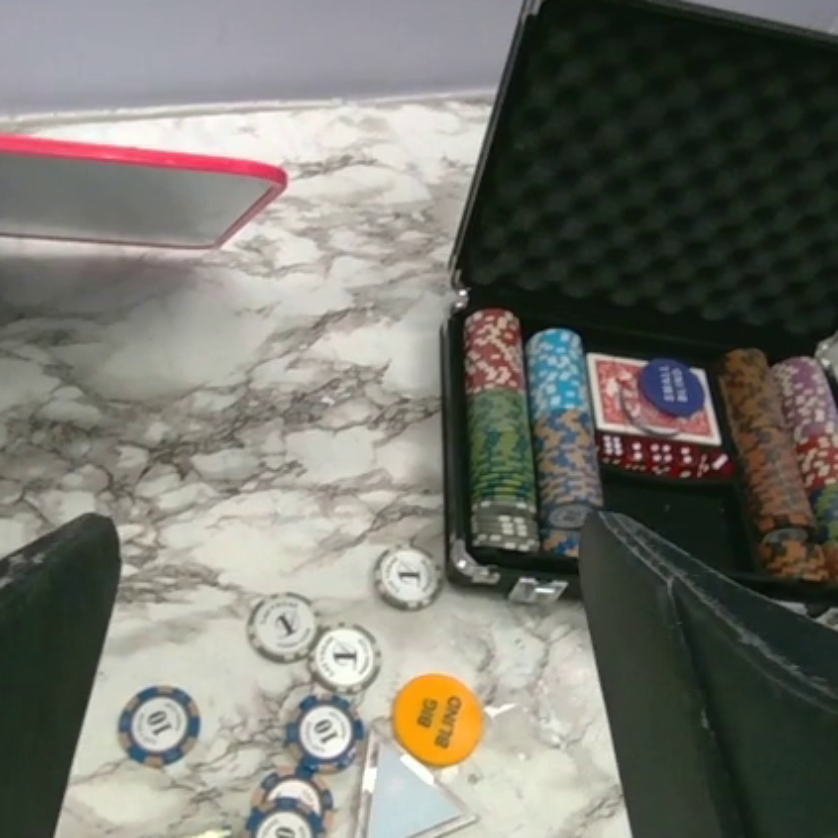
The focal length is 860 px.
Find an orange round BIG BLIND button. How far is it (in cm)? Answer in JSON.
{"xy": [436, 710], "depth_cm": 46.5}
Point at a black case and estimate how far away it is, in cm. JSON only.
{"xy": [722, 155], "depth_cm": 54.5}
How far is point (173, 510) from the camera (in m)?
0.504
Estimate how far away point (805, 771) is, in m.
0.072
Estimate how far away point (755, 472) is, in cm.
56.0
